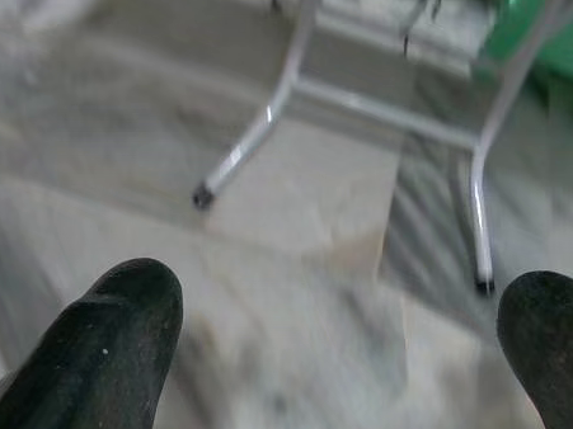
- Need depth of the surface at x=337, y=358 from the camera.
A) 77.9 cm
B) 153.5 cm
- A) 77.9 cm
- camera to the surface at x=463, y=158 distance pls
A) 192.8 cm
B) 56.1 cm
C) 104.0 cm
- C) 104.0 cm
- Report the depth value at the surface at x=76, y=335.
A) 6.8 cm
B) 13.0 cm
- A) 6.8 cm
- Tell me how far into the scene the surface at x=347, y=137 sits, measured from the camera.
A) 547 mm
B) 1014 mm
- B) 1014 mm
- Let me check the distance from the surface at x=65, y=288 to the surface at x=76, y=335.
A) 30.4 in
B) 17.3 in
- A) 30.4 in
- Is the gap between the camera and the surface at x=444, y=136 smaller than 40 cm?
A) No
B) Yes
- A) No
